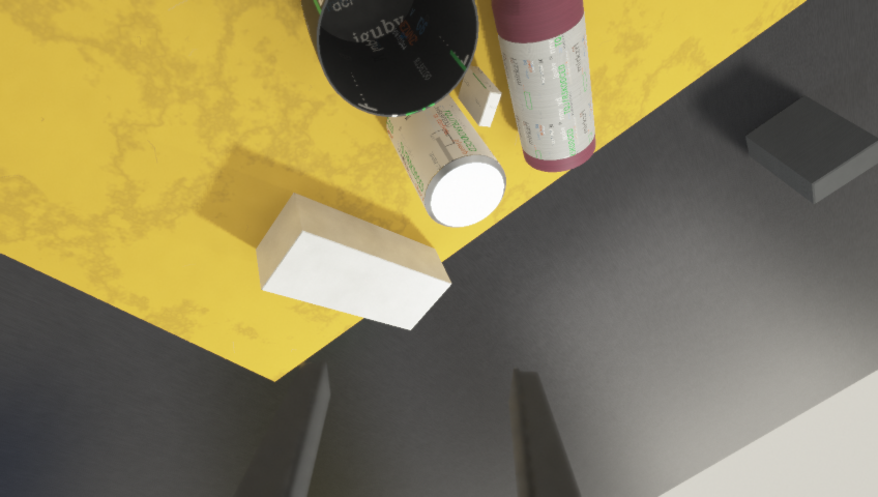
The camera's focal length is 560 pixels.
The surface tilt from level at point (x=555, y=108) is 18 degrees.
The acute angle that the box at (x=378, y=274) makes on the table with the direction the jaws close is 37 degrees.
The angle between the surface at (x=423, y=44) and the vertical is 3 degrees.
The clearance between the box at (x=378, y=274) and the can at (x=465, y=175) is 8.6 cm.
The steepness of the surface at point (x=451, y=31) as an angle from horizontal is 89 degrees.
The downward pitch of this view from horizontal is 44 degrees.
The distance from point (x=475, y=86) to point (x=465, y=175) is 10.6 cm.
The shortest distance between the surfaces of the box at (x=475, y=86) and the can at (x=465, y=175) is 0.5 cm.
